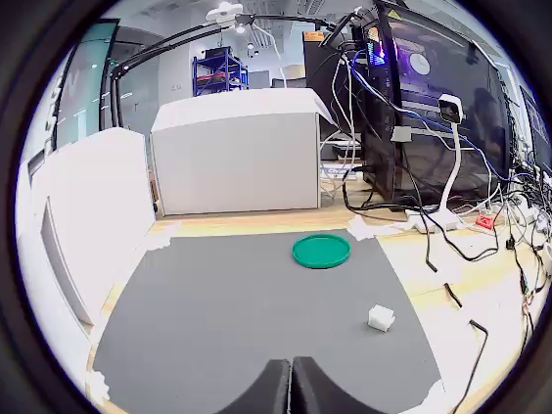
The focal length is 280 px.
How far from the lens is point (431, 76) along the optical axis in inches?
15.48

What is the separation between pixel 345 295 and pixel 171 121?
44.5 centimetres

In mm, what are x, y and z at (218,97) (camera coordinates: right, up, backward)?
(-118, 223, -509)

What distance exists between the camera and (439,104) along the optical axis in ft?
1.22

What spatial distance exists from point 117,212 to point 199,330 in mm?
253

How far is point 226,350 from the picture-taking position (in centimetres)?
24.1

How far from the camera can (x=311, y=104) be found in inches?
18.90

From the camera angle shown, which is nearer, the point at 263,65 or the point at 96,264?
the point at 96,264

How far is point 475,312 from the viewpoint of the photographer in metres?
0.22

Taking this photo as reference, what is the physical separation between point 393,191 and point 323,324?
330 millimetres

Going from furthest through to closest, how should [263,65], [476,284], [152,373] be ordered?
[263,65] → [476,284] → [152,373]

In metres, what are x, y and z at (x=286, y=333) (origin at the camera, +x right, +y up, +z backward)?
(0.009, -0.132, -0.263)

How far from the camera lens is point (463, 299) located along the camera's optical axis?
0.25 metres

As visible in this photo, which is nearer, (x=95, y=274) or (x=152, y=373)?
(x=152, y=373)

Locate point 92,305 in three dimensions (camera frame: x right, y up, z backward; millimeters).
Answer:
(-264, -136, -256)

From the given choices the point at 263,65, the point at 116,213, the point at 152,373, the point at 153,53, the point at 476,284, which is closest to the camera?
the point at 152,373

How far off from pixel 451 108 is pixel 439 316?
354mm

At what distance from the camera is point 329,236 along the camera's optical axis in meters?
0.44

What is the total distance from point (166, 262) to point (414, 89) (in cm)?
53.8

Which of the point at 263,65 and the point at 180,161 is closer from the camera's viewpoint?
the point at 180,161

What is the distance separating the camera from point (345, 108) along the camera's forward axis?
0.62 m

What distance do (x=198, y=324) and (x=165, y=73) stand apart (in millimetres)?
4451

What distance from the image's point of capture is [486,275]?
27.3cm
